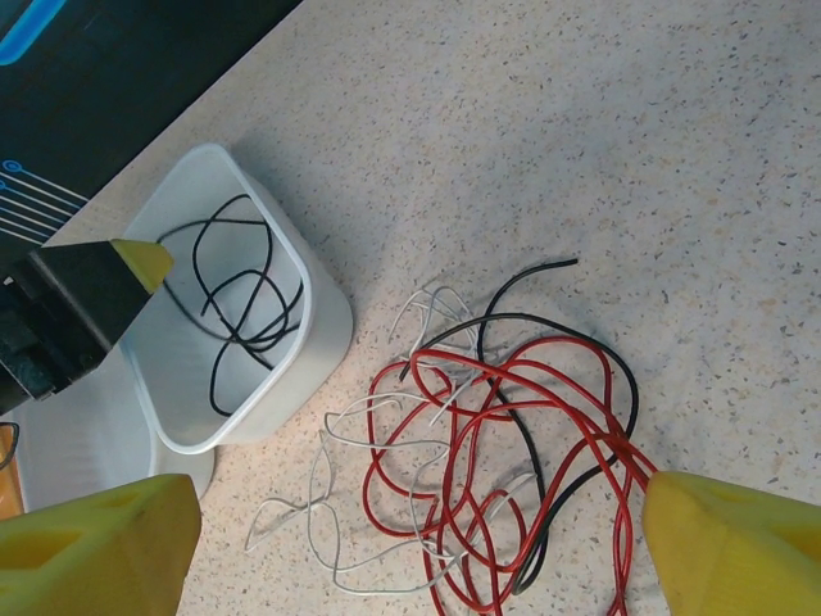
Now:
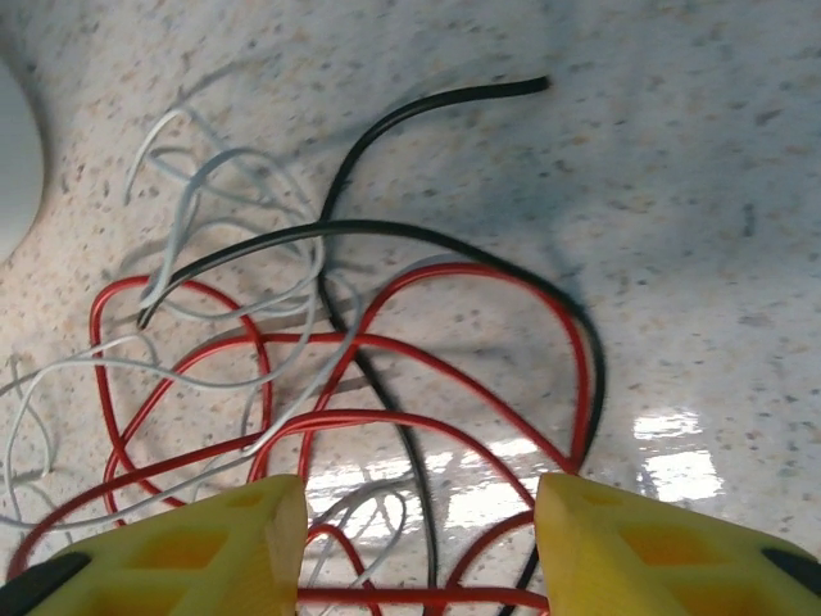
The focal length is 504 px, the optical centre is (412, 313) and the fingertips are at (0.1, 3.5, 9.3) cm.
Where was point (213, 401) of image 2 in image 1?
[427, 428]
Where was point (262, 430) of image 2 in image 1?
[451, 440]
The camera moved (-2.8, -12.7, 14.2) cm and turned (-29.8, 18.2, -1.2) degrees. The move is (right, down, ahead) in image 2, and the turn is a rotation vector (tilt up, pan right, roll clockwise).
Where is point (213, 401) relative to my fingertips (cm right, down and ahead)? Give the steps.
Match in image 1: (427, 428)
Lens distortion: small
With the camera's turn undone = (427, 428) rotated by (29.8, -18.2, 1.2) degrees = (258, 155)
Parallax in y = 155 - 401 = -246 px
Pixels from centre = 155 - 313 = -158 px
Depth = (focal length * move down - pixels from centre * move ahead) / parallax = (504 * (-12.7) - (-158) * 14.2) / (-246) = (-6400.8 - (-2243.6)) / (-246) = -4157.2 / (-246) = 16.9 cm
Right of the camera = (x - centre x) * depth / focal length = (213 - 412) * 16.9 / 504 = -6.7 cm
Down from the camera = (y - centre y) * depth / focal length = (401 - 313) * 16.9 / 504 = 3.0 cm
From the fingertips = (right, down, depth) - fingertips = (-6.7, 3.0, 16.9) - (0.1, 3.5, 9.3) = (-6.8, -0.5, 7.6) cm
Would closing now pinch that exact spot? no
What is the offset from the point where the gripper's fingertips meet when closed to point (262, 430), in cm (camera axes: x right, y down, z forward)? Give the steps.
Match in image 1: (451, 440)
Lens distortion: small
With the camera's turn undone = (451, 440) rotated by (29.8, -18.2, 1.2) degrees = (284, 168)
Parallax in y = 168 - 430 = -262 px
Pixels from centre = 168 - 313 = -145 px
Depth = (focal length * move down - pixels from centre * move ahead) / parallax = (504 * (-12.7) - (-145) * 14.2) / (-262) = (-6400.8 - (-2059)) / (-262) = -4341.8 / (-262) = 16.6 cm
Right of the camera = (x - centre x) * depth / focal length = (262 - 412) * 16.6 / 504 = -4.9 cm
Down from the camera = (y - centre y) * depth / focal length = (430 - 313) * 16.6 / 504 = 3.9 cm
From the fingertips = (right, down, depth) - fingertips = (-4.9, 3.9, 16.6) - (0.1, 3.5, 9.3) = (-5.0, 0.4, 7.3) cm
Would closing now pinch that exact spot? no
